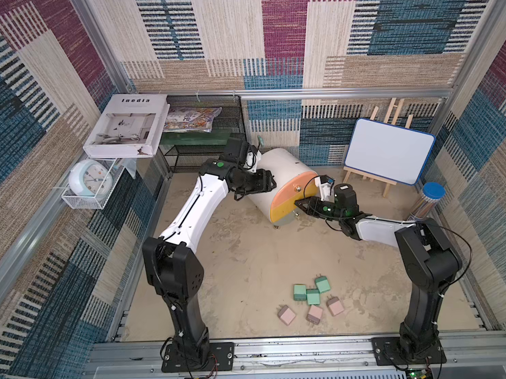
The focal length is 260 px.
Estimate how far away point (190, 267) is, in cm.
48.3
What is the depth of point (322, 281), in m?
0.875
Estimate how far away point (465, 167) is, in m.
0.933
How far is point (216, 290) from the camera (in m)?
0.878
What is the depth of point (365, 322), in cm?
81.1
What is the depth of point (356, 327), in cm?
80.2
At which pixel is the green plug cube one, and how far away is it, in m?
(321, 283), 0.872 m
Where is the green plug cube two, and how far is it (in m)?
(299, 293), 0.844 m
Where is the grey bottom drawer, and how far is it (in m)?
(288, 218), 0.934 m
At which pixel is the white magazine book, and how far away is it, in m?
(131, 126), 0.764 m
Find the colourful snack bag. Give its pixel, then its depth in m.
(177, 119), 0.857 m
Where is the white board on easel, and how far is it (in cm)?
(394, 153), 99.4 cm
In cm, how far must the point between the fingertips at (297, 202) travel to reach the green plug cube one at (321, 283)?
28.9
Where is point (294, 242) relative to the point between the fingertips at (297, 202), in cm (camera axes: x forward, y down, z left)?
5.3, 15.7, 0.7
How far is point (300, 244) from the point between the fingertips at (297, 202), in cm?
17.2
